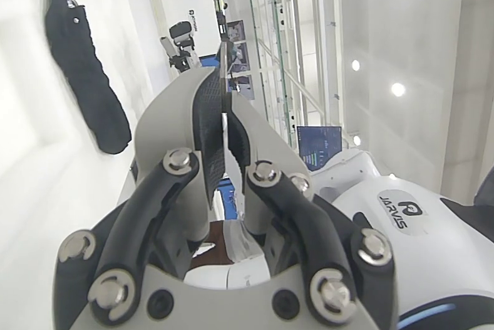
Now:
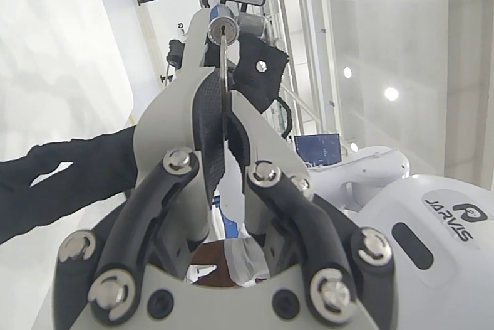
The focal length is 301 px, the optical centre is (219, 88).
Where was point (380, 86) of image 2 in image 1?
[388, 81]
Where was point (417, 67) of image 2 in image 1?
[425, 64]
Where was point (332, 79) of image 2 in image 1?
[339, 72]
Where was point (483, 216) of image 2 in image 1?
[419, 211]
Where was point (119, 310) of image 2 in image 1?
on the gripper
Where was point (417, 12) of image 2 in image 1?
[429, 10]
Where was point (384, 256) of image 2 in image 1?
on the gripper
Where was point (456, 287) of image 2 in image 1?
hidden
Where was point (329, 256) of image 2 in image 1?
on the gripper
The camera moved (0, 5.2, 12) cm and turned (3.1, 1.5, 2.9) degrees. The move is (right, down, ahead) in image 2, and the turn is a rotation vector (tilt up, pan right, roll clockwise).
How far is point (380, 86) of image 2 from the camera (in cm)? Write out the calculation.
In image 1: (388, 81)
Lens distortion: small
Without the rotation = (388, 81) rotated by (-3.1, -1.5, -2.9) degrees = (378, 89)
Disparity in y = 89 - 86 = 3 px, too small to triangulate
Depth ≈ 504.9 cm
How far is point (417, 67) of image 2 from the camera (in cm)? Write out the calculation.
In image 1: (425, 64)
Lens distortion: too large to triangulate
Depth ≈ 439.2 cm
